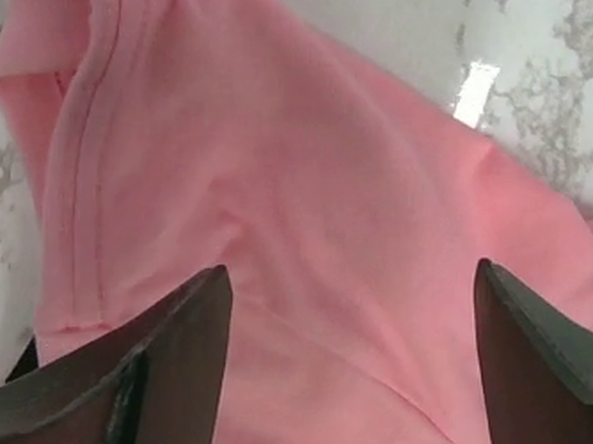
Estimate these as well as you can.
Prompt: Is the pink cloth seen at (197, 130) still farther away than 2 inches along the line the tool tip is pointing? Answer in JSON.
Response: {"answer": false}

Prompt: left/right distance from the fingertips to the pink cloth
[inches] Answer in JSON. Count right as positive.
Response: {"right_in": -1.3}

